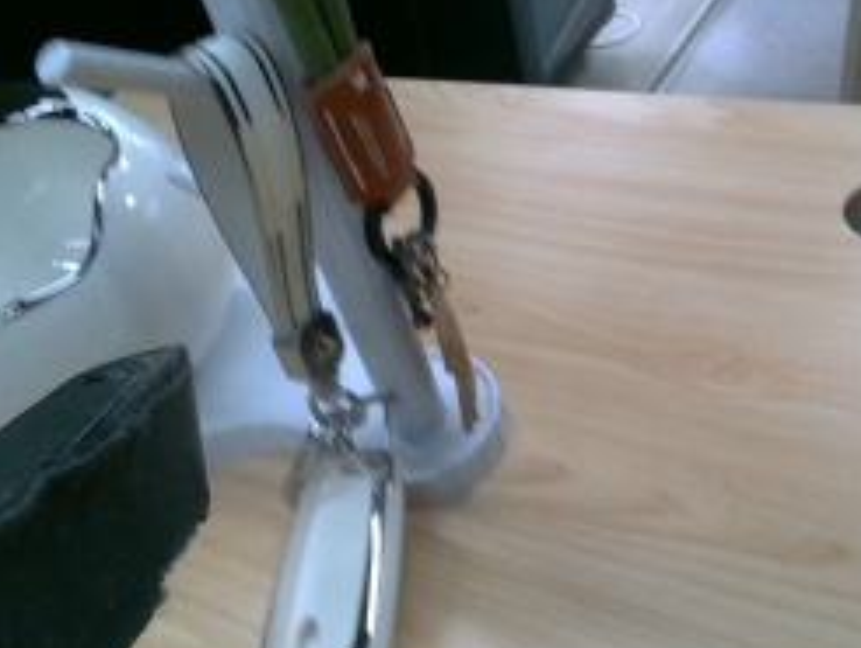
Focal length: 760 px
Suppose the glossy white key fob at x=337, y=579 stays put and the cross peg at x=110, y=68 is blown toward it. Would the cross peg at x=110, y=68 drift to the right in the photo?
yes
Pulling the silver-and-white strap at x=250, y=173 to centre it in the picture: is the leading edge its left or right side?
right
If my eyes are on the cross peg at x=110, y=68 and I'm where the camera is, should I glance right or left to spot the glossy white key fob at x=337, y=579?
right
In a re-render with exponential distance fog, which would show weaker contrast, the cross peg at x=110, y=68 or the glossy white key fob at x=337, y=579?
the glossy white key fob
